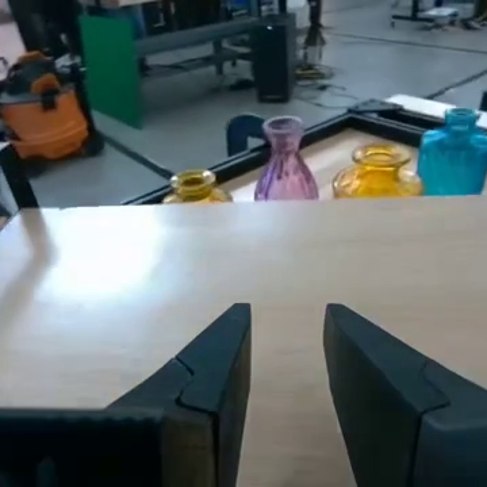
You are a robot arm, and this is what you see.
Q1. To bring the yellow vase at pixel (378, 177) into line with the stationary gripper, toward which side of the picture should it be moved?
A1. left

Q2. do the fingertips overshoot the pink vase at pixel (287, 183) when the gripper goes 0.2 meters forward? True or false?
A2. false

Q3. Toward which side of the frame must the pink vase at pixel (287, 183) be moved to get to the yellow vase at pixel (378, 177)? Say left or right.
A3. right

